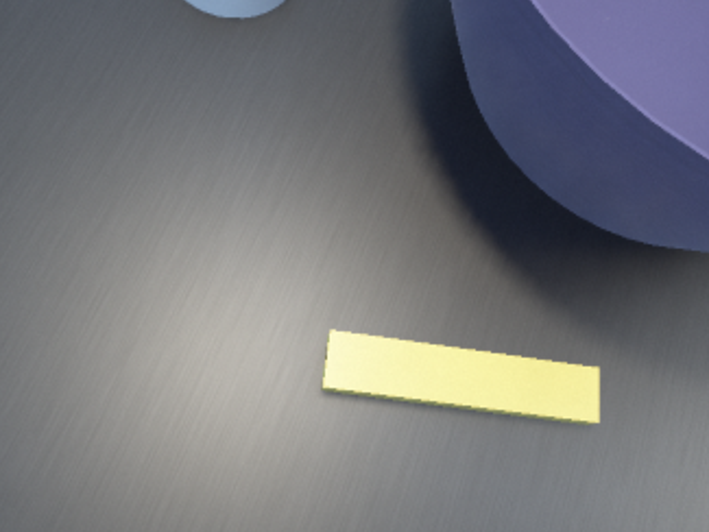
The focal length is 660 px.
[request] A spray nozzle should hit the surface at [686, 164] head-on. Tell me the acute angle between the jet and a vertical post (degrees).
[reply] 79°.
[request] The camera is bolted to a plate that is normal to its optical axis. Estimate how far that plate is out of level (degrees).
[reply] 21°.
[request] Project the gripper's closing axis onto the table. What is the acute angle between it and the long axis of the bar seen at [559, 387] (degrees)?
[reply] 6°.
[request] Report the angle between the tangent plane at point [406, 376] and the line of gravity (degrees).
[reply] 90°.
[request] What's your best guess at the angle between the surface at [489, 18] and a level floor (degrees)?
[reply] 73°.
